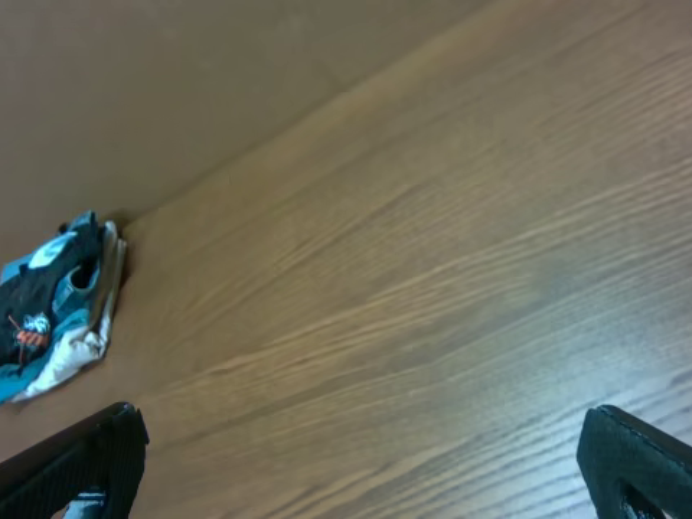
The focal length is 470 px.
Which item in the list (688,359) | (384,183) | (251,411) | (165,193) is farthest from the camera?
(165,193)

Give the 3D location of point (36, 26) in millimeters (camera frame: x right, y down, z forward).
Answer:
(-388, -293, 595)

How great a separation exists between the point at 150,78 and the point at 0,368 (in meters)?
0.491

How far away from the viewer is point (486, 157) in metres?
0.499

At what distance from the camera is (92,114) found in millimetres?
700

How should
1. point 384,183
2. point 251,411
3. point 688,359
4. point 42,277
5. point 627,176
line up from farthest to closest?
point 42,277
point 384,183
point 251,411
point 627,176
point 688,359

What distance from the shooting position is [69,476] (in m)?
0.073

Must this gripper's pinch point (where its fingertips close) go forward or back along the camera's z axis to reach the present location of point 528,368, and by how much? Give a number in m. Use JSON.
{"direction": "forward", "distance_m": 0.274}

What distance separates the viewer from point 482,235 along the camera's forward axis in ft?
1.491

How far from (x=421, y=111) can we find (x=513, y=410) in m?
0.388

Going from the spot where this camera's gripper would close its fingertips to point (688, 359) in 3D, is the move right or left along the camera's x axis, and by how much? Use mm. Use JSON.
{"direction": "right", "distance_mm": 234}

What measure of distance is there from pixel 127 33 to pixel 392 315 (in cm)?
50.4

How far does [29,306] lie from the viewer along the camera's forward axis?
0.704m

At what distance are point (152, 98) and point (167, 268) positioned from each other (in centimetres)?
25.4

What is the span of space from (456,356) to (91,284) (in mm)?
573

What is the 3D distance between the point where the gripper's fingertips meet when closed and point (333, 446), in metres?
0.361

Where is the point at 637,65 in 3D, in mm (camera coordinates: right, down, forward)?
(291, -193, 451)

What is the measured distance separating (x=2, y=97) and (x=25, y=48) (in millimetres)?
95

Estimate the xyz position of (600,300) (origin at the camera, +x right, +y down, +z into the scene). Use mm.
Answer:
(202, 33, 363)

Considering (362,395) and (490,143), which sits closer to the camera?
(362,395)

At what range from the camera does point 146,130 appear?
732 millimetres

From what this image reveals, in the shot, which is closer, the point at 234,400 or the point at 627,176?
the point at 627,176

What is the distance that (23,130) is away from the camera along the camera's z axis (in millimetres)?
710

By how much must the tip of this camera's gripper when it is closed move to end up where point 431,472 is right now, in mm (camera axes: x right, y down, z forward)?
(66, 136, 276)

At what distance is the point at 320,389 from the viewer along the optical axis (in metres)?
0.467

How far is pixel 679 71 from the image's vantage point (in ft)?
1.389

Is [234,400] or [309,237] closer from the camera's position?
[234,400]
